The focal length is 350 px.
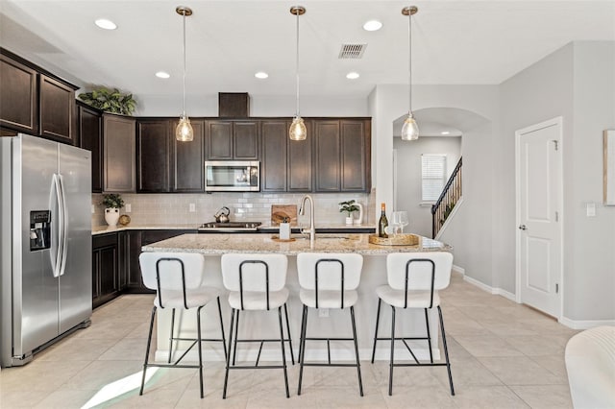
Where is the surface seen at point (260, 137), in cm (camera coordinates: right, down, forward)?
(-70, -100, 527)

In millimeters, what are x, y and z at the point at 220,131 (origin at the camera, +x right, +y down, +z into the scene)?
(-1302, -1100, 5266)

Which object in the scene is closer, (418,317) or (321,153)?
(418,317)

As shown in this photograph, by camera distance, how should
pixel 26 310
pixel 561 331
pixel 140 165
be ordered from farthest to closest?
pixel 140 165
pixel 561 331
pixel 26 310

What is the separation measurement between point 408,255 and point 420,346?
1029mm

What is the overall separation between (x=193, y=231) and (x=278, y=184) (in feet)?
4.60

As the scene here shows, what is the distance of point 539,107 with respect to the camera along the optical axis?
4078 mm

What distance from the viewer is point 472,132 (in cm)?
551

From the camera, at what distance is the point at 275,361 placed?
2801 mm

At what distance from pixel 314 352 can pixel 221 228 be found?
2.54 m

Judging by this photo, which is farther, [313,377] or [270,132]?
[270,132]

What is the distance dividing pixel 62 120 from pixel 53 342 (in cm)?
213

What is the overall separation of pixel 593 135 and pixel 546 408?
2778 millimetres

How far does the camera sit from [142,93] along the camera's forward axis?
536cm

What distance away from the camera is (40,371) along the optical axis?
107 inches

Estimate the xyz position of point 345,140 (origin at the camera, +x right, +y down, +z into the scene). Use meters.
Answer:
(0.57, -0.96, 5.29)

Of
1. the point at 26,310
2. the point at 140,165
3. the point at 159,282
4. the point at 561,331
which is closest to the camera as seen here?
the point at 159,282

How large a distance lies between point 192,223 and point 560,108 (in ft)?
16.6

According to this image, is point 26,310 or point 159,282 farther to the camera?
point 26,310

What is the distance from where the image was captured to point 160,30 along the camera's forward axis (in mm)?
3279

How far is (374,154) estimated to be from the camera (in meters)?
5.05

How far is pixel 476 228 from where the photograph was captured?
213 inches

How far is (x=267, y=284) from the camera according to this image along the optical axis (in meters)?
2.30
